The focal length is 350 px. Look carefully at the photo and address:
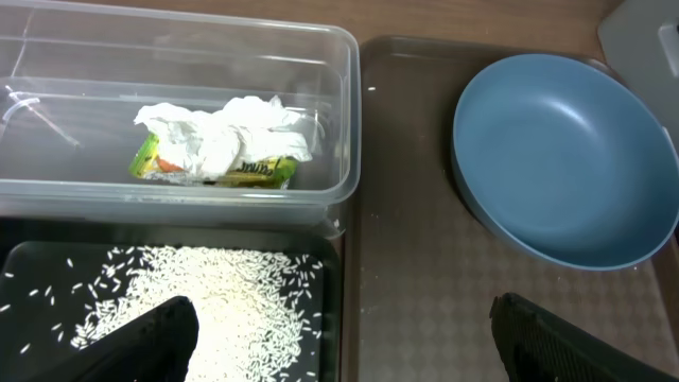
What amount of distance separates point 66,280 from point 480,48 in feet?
1.449

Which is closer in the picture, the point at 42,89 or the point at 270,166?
the point at 270,166

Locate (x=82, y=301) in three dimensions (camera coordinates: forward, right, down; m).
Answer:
(0.258, -0.197, 0.084)

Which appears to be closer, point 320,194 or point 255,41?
point 320,194

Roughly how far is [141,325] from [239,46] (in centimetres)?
23.7

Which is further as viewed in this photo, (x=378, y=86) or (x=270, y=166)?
(x=378, y=86)

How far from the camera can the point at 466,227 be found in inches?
12.22

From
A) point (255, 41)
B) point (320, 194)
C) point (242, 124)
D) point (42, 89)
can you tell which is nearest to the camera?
point (320, 194)

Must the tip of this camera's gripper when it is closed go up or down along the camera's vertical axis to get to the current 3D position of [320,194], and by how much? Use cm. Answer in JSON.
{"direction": "up", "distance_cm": 3.2}

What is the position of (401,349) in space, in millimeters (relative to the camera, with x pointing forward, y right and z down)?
(268, 46, 124)

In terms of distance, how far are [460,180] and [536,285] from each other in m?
0.114

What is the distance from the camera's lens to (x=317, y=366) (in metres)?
0.259

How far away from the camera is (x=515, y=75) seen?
0.337 meters

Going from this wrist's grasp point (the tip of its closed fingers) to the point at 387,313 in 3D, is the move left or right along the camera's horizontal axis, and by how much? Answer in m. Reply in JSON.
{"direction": "right", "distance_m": 0.037}

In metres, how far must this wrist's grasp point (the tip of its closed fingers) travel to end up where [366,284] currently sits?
0.193

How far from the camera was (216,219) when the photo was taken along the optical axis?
256 millimetres

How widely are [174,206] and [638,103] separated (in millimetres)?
405

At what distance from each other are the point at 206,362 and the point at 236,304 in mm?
45

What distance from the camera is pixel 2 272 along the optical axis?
10.25 inches

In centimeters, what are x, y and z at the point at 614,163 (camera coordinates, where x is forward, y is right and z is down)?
(32.9, 26.3, -2.6)

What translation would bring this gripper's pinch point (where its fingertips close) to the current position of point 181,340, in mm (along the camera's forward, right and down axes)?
(-8, -40, 4)

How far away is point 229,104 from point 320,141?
84 mm

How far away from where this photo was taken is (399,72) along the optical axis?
14.28 inches

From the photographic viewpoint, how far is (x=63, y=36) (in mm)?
253

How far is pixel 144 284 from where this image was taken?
266 mm

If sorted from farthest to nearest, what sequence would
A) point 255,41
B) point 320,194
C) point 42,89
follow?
1. point 42,89
2. point 255,41
3. point 320,194

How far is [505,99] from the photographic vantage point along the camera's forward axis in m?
0.345
